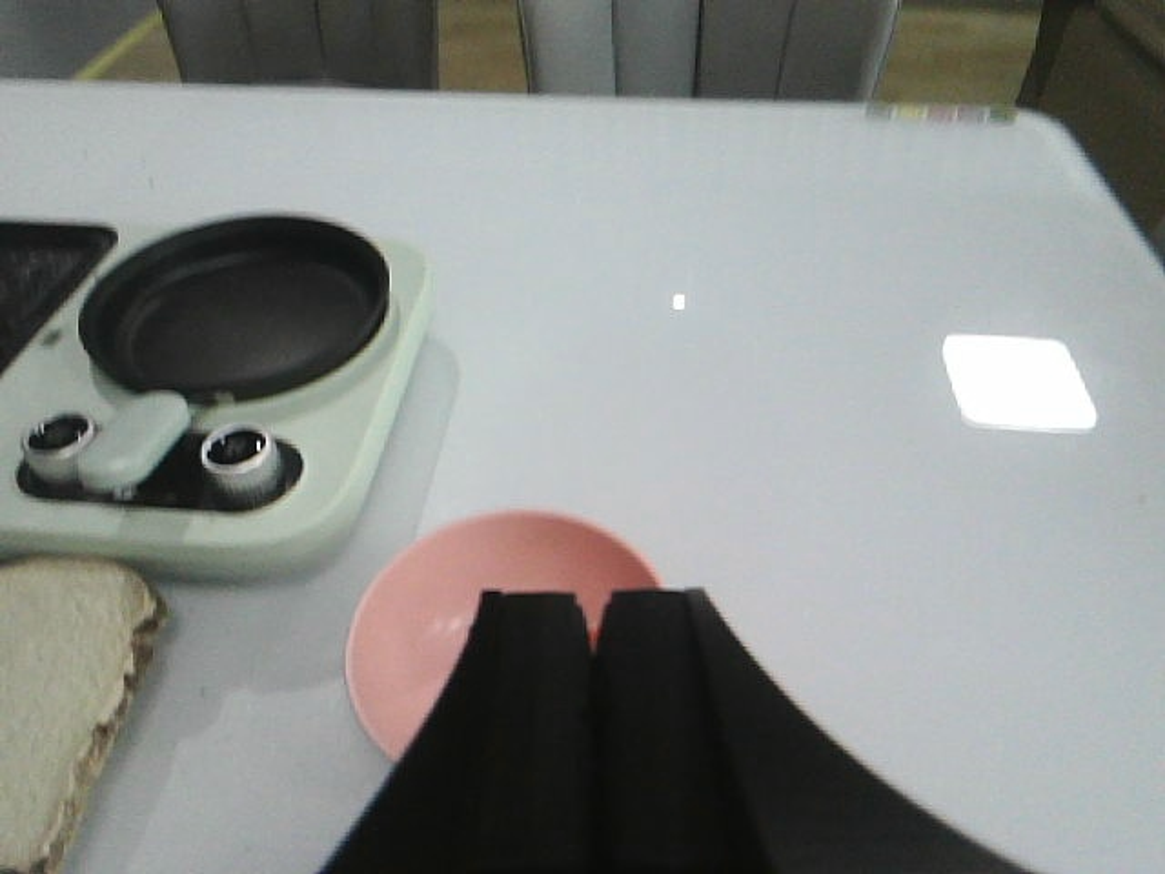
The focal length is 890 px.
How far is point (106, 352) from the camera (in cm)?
47.6
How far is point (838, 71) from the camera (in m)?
1.052
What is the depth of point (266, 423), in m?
0.455
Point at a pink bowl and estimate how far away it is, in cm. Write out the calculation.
Location: (414, 614)
Edge pixels: (347, 686), (601, 531)
Span in pixels = sqrt((601 - 347)^2 + (686 - 531)^2) = 298 px
True span ≈ 12.6 cm
Distance from the camera = focal length * true span / span in pixels = 890 * 12.6 / 298 = 37.6 cm
